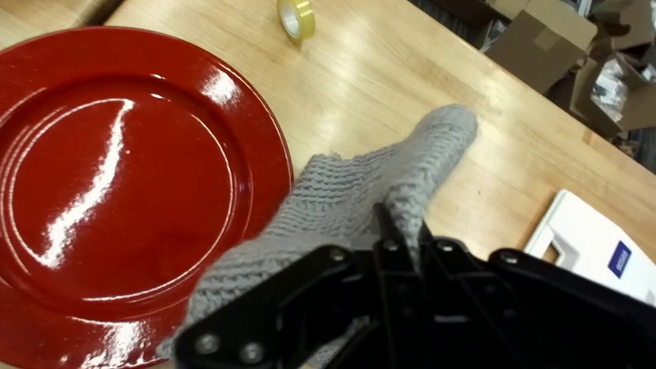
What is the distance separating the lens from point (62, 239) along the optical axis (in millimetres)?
276

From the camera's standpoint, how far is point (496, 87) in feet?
1.417

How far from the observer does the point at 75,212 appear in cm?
28.2

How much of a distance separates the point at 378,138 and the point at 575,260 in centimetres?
24.1

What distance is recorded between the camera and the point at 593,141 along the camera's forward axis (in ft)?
1.523

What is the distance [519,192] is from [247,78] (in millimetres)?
314

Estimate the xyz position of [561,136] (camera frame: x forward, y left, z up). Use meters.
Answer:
(0.451, -0.279, 0.058)

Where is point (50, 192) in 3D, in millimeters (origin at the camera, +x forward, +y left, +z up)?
(280, 207, -6)

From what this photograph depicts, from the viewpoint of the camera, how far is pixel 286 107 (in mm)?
352

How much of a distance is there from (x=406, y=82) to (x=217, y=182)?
22.0cm

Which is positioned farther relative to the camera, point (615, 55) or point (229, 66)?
point (615, 55)

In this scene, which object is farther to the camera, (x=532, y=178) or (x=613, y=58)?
(x=613, y=58)

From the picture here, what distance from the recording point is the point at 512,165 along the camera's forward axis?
42.1 cm

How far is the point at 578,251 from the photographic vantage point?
39.4 centimetres

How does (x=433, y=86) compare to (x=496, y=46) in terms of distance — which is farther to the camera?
(x=496, y=46)

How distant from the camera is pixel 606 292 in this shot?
0.103m

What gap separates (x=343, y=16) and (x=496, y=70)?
0.621 ft

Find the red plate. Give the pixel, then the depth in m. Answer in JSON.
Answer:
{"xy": [169, 175], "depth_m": 0.307}
